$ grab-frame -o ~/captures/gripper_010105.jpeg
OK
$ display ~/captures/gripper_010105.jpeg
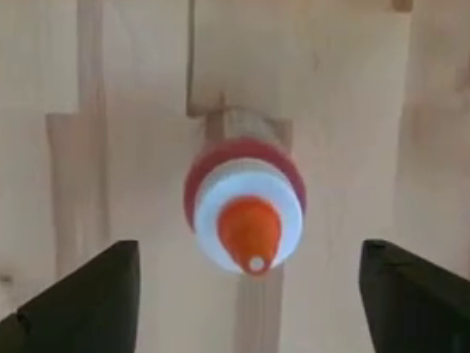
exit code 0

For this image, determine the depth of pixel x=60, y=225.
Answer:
about 0.235 metres
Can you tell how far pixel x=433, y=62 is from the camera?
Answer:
about 0.226 metres
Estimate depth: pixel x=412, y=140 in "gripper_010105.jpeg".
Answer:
about 0.233 metres
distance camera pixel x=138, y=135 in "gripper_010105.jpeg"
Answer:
about 0.228 metres
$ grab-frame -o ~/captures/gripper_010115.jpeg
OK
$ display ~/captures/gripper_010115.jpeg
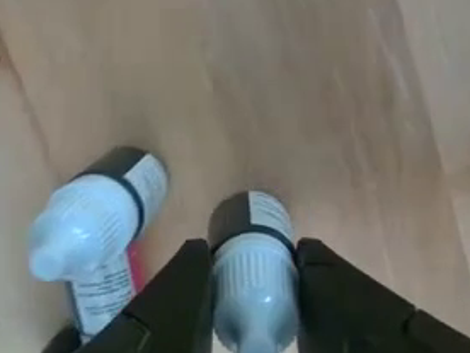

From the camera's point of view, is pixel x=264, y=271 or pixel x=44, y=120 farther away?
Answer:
pixel x=44, y=120
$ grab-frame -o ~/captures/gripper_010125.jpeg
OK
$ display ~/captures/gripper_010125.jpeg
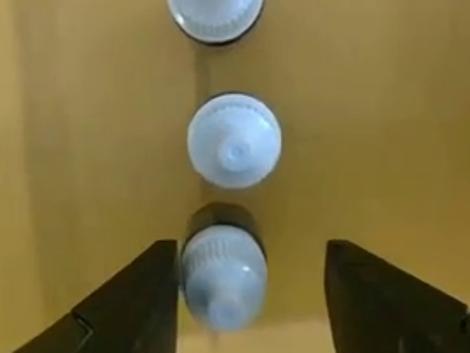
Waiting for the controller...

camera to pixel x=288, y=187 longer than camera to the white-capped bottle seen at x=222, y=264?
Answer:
yes
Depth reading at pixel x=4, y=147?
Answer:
about 0.138 metres
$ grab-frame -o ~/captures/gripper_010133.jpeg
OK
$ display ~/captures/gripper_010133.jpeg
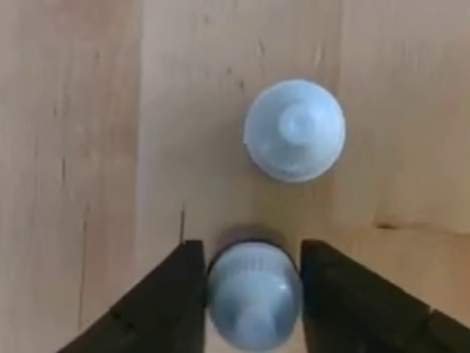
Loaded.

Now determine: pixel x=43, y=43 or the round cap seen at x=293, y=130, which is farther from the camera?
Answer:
pixel x=43, y=43
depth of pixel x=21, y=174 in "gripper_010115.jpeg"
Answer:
about 0.141 metres
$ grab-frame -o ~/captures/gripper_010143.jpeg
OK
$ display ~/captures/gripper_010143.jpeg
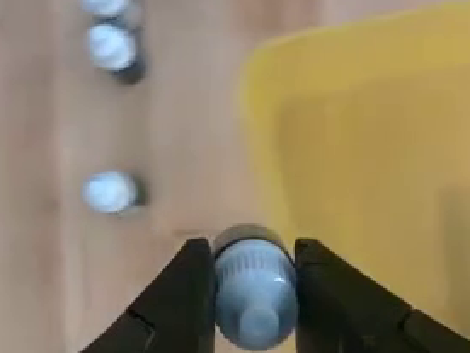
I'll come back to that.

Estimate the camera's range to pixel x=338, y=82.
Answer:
about 0.260 metres
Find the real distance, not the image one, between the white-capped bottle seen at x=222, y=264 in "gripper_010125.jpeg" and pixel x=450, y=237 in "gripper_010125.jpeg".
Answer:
about 0.072 metres
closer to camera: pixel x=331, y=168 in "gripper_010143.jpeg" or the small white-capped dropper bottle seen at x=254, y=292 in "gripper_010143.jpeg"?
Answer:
the small white-capped dropper bottle seen at x=254, y=292 in "gripper_010143.jpeg"
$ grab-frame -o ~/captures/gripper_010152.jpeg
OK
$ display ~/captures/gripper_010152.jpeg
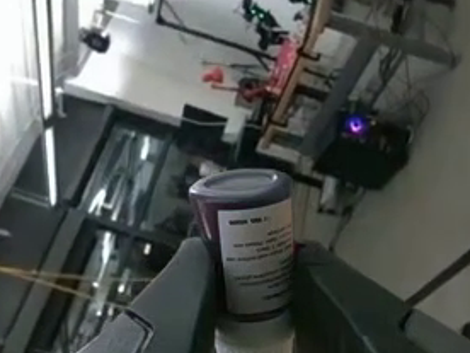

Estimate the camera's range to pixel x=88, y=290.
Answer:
about 4.488 metres
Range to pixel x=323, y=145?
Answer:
about 3.711 metres
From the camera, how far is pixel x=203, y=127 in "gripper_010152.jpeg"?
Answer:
about 4.219 metres
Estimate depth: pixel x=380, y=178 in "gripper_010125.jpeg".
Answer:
about 0.142 metres
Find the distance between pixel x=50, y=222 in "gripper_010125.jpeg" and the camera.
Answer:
about 0.141 metres
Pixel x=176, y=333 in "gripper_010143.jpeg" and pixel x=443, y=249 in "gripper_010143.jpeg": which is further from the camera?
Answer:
pixel x=443, y=249 in "gripper_010143.jpeg"
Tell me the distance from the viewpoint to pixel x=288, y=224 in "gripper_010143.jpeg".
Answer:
about 0.257 metres
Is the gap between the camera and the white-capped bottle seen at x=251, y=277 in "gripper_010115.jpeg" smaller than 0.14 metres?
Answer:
yes
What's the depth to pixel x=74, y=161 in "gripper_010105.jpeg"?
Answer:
about 0.229 metres
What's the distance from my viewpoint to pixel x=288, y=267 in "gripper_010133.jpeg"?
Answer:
about 0.099 metres
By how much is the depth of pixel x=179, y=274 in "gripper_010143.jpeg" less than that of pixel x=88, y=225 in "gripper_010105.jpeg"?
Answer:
0.148 metres
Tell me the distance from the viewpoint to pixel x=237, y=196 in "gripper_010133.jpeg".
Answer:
about 0.131 metres
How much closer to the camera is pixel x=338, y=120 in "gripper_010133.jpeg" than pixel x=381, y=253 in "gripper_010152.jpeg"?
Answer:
3.422 metres
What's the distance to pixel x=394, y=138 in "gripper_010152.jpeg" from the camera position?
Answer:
about 3.595 metres
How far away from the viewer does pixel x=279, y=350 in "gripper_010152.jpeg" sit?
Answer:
about 0.104 metres
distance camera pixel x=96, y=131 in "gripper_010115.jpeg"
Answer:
about 0.136 metres
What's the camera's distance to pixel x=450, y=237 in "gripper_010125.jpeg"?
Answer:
about 0.144 metres
